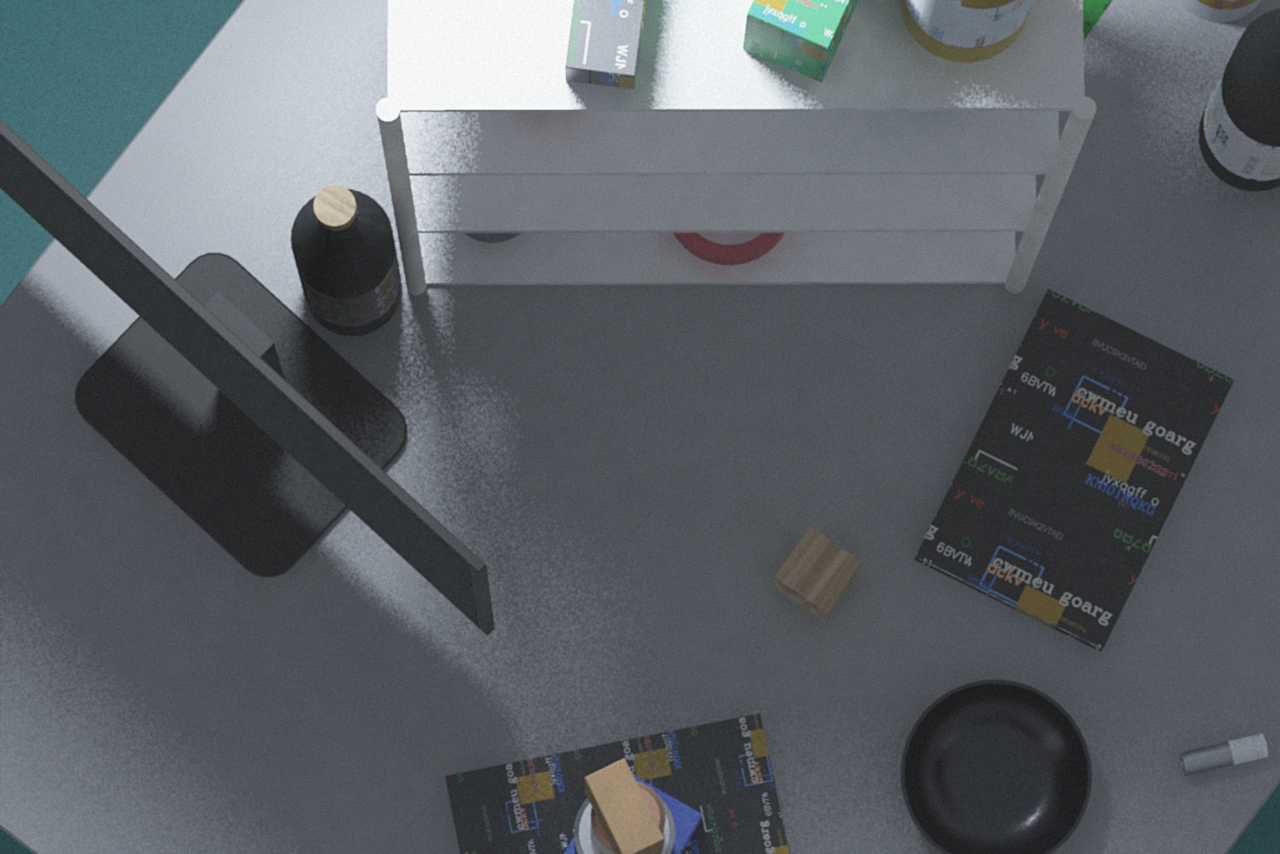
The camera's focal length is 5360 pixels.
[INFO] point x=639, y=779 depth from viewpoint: 4.02 metres
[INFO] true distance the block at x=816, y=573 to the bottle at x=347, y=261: 0.44 metres
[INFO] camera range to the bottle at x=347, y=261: 3.92 metres
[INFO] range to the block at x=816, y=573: 4.05 metres
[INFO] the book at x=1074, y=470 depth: 4.10 metres
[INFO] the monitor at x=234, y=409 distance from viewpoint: 4.11 metres
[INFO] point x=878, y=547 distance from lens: 4.11 metres
